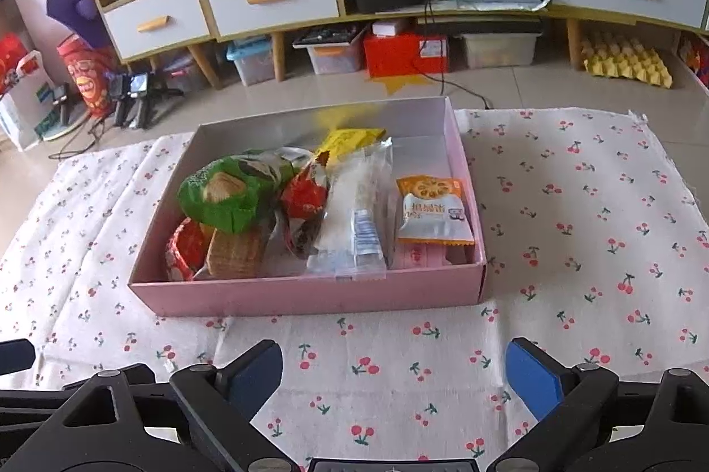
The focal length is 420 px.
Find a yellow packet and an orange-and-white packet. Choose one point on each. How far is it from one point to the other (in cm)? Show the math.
Yellow packet: pixel (338, 144), depth ~ 35.7 cm
Orange-and-white packet: pixel (432, 202), depth ~ 29.2 cm
Offset across the image ~ 9.5 cm
Depth offset = 35.7 - 29.2 = 6.5 cm
Straight-line distance = sqrt(offset across the image**2 + depth offset**2) = sqrt(9.5**2 + 6.5**2) = 11.5 cm
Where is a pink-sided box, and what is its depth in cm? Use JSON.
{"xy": [423, 128], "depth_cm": 39.6}
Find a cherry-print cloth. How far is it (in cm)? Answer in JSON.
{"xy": [608, 268], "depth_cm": 28.5}
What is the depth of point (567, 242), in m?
0.30
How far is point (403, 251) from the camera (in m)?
0.28
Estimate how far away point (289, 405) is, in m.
0.25
